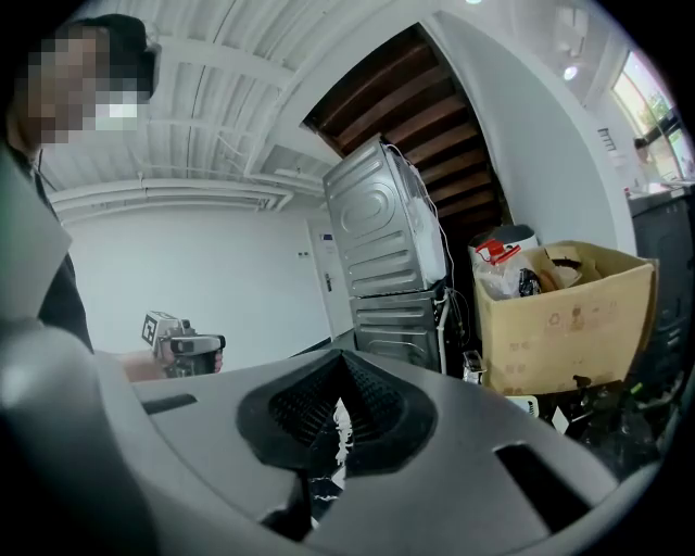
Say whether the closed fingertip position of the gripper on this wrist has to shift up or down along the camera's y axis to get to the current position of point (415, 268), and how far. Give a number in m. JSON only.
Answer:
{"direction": "up", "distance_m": 0.072}

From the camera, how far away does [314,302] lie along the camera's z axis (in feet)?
8.312

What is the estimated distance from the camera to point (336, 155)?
5.381 ft

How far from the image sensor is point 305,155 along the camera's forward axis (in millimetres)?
1829

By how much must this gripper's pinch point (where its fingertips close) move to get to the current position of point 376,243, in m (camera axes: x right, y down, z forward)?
(0.174, -0.206, 0.737)

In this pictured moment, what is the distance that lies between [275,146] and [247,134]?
42.2 cm

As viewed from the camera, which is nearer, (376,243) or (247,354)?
(376,243)

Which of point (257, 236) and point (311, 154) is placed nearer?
point (311, 154)

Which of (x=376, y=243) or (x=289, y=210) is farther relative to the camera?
(x=289, y=210)

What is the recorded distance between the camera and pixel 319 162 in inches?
78.36

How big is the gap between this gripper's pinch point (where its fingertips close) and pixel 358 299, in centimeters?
88.3

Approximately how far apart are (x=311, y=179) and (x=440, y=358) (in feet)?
7.419

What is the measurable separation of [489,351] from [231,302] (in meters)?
2.273

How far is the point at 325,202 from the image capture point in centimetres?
280.7

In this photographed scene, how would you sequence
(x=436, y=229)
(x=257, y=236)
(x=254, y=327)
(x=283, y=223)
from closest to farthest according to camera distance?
(x=436, y=229) < (x=254, y=327) < (x=257, y=236) < (x=283, y=223)

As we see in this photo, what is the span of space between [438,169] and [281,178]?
178.8cm

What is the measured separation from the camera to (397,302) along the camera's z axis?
0.803 m

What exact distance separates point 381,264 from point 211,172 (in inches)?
88.07

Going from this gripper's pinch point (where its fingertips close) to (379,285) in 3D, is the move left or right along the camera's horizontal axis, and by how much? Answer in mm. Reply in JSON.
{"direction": "right", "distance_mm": 195}

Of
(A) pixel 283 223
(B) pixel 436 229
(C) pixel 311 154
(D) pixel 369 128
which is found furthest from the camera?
(A) pixel 283 223

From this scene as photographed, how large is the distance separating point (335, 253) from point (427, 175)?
1.979 meters

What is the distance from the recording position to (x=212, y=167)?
4.826ft

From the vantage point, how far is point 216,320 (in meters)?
1.588

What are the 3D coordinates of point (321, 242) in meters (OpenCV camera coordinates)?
(-0.402, -0.537, 2.872)

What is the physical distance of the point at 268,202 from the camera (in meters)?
2.102

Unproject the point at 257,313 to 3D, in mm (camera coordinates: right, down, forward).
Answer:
(-1115, 522, 1936)

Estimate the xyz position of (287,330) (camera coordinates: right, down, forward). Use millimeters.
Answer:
(-801, 810, 2150)
